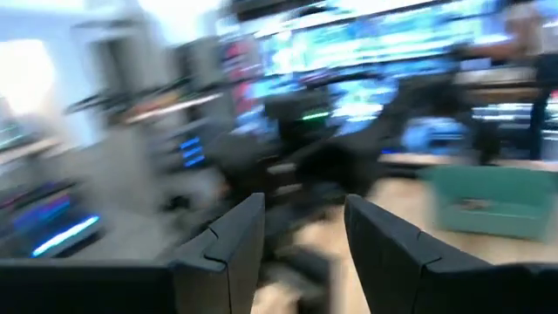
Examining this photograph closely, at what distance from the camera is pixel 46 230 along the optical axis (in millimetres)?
2050

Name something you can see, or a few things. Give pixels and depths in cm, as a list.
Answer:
- teal bin (493,201): 57.9 cm

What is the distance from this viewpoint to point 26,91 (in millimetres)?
2831

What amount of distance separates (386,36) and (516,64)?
2.052 metres

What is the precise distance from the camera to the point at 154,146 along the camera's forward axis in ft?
11.054

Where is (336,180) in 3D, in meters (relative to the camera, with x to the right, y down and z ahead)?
(0.058, 0.022, 0.302)

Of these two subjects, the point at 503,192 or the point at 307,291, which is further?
the point at 503,192

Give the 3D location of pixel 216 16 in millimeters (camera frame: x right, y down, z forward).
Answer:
(-909, -1999, 3911)

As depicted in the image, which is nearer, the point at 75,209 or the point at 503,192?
the point at 503,192

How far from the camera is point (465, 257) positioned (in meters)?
0.061

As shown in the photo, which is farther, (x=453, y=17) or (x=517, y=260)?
(x=453, y=17)

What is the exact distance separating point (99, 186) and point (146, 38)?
193.1cm

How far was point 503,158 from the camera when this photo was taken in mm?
637

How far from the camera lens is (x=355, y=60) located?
363.3cm

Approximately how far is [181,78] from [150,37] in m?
0.618

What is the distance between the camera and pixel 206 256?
61 millimetres

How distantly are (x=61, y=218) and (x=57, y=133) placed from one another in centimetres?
139.1

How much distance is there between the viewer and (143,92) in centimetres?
354.7
